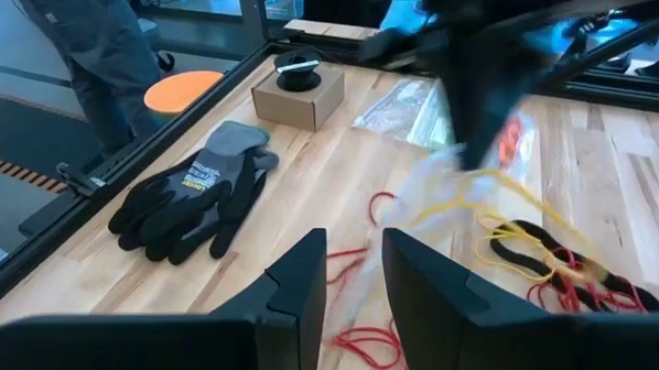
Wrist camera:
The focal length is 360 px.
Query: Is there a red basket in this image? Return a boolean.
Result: False
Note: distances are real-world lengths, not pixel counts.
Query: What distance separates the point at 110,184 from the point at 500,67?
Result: 0.442 meters.
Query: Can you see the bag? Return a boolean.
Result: True
